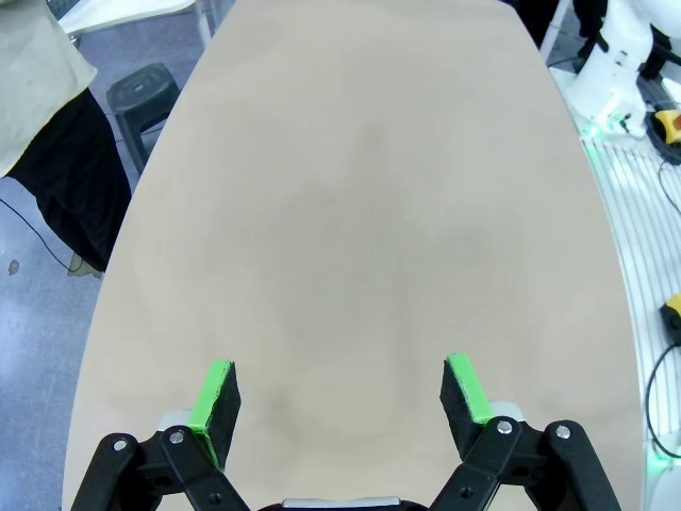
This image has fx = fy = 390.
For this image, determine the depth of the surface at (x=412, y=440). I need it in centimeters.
30.7 cm
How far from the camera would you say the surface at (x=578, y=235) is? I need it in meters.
0.399 m
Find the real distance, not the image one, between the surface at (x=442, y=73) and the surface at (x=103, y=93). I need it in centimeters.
226.8 cm
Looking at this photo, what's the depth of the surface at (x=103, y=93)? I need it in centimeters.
192.1 cm
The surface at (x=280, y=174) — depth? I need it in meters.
0.434 m
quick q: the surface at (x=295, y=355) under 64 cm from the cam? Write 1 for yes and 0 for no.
1
